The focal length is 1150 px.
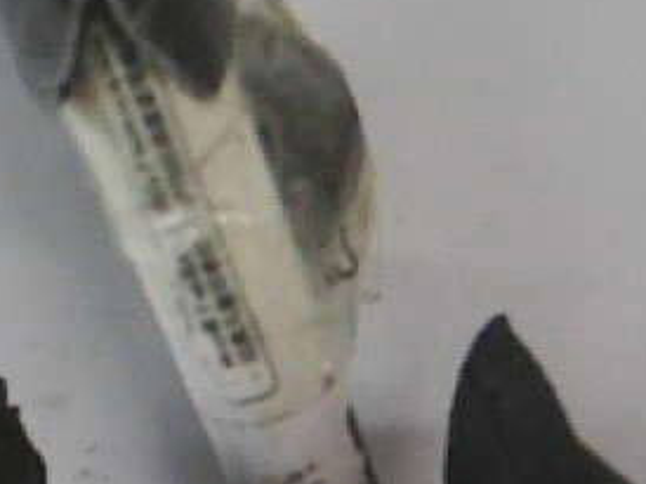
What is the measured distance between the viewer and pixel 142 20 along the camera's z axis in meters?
0.10

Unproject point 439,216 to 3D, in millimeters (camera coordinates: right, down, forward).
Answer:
(13, -3, 132)

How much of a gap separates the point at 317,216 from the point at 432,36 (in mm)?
25

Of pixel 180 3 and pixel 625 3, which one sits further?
pixel 625 3

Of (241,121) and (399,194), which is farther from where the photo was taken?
(399,194)

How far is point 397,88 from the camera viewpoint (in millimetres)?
126

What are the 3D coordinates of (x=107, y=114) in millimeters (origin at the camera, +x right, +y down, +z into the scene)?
(-19, -11, 100)

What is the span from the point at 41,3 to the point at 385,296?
57 mm

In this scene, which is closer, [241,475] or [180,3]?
[180,3]

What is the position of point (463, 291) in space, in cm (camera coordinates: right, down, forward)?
(1.6, 0.6, 13.6)

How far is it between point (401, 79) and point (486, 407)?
0.04 metres

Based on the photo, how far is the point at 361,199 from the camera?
124 mm

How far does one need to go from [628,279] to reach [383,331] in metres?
0.03

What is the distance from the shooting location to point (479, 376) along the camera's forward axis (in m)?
0.12

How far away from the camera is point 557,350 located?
5.52 inches

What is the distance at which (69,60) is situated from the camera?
0.10 meters

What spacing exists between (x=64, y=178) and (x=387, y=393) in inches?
1.81

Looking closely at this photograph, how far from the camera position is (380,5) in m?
0.12

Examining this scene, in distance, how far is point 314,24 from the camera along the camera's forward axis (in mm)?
123

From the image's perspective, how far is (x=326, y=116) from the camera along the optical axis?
0.12 meters
